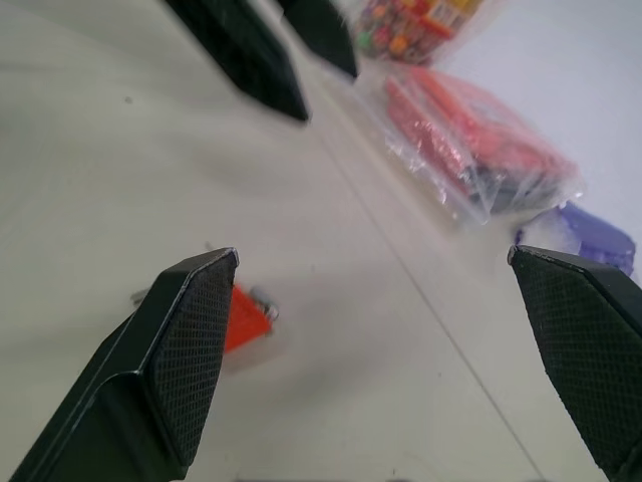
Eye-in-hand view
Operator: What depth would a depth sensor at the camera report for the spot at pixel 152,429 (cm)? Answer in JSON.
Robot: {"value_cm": 6.2}
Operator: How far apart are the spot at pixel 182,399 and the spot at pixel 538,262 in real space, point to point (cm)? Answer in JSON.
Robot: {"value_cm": 7.9}
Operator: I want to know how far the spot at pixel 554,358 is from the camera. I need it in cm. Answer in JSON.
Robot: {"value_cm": 8.2}
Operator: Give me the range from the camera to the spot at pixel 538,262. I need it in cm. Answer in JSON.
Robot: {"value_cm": 8.8}
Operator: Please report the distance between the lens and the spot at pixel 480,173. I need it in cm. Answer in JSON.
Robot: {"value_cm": 42.4}
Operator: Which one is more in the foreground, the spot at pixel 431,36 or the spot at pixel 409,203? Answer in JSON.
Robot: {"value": "spot at pixel 409,203"}
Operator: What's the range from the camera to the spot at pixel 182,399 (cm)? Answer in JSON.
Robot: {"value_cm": 6.7}
